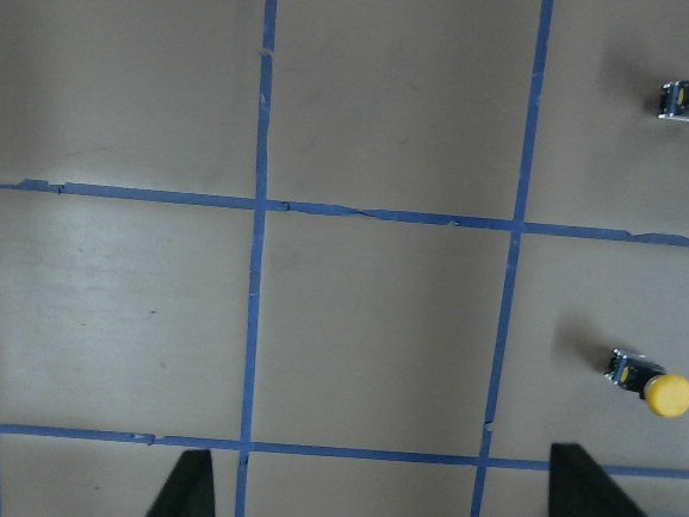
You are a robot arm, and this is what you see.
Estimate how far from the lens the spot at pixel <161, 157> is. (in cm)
49.4
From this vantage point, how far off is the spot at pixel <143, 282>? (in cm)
51.5
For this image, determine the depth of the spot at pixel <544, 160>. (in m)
0.505
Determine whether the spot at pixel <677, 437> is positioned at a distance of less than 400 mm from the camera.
no
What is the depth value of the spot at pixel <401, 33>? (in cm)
48.1
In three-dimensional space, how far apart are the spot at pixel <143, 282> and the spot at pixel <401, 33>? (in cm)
32.3
